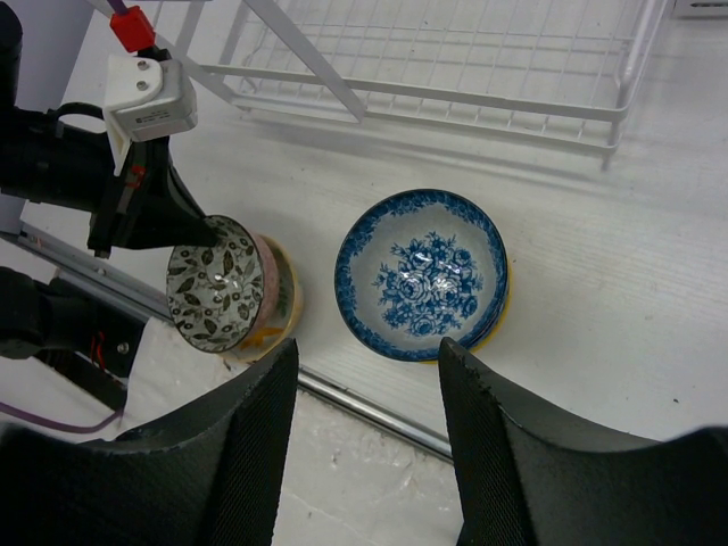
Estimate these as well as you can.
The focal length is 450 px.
**Taking depth into account, what's the distance between the surface at (199, 75) and the metal strip near (375, 407) (centimeters)? Leave out the unit.**
34.6

**Looking at this photo, is the yellow bowl near (284, 298) farther from the camera than the blue-white floral bowl near (420, 273)?**
yes

**More than 68 cm between the camera and the dish rack near (455, 57)?**
no

